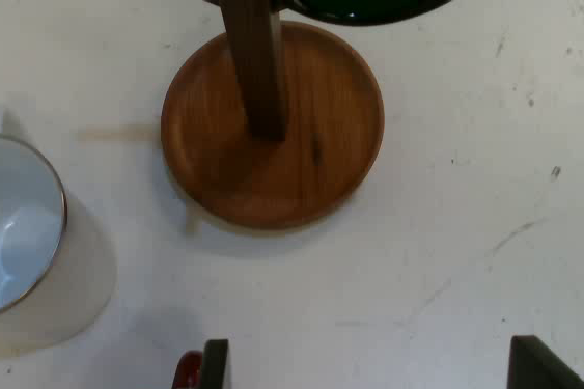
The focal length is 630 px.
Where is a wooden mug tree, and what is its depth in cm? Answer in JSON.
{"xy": [274, 109], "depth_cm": 39.3}
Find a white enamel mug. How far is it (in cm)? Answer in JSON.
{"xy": [18, 264], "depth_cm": 41.8}
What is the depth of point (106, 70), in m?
0.468
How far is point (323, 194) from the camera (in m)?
0.408
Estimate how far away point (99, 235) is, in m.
0.404
